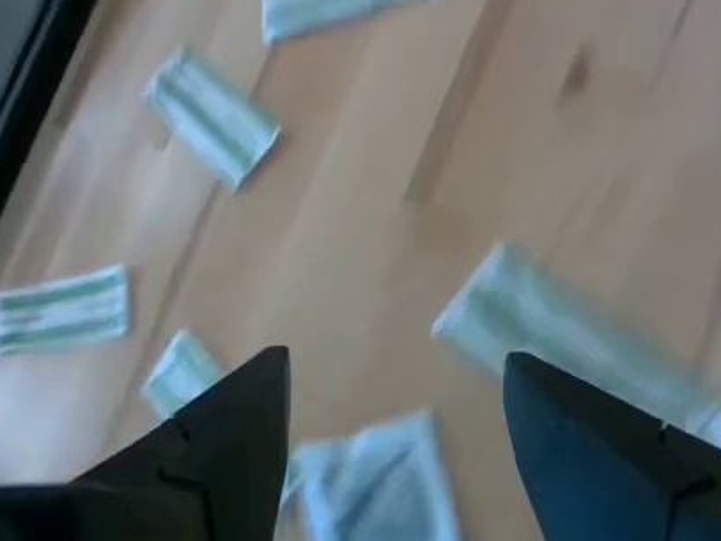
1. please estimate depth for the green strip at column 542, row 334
around 20.6 cm
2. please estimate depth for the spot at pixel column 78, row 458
around 27.0 cm
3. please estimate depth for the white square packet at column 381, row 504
around 21.3 cm
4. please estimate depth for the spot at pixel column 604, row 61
around 21.9 cm
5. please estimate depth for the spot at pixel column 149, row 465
around 6.3 cm
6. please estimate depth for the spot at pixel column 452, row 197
around 23.0 cm
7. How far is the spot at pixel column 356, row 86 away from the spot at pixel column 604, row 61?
around 10.2 cm
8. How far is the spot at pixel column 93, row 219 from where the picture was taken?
around 29.8 cm
